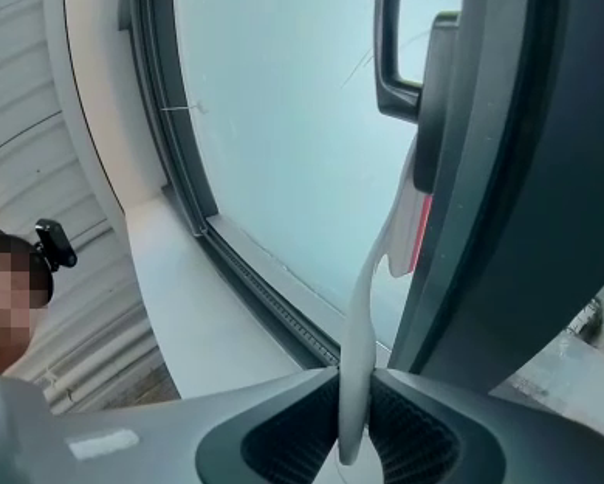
<question>What's the distance to point (160, 208) from the camera position in mm? Leave out the unit.</question>
<answer>1135</answer>
<question>What's the distance to point (284, 298) from the camera position in mm? Leave out the unit.</question>
<answer>511</answer>
<question>What's the distance to point (239, 50) from the camera position in mm? Leave out the unit.</question>
<answer>319</answer>
<question>What's the distance to point (535, 382) from the camera position in mm? Leave out the unit.</question>
<answer>224</answer>
<question>What's the distance to point (243, 86) from the camera position in mm? Leave out the unit.</question>
<answer>351</answer>
<question>What's the distance to point (446, 435) from the camera position in mm? Leave out the unit.</question>
<answer>48</answer>
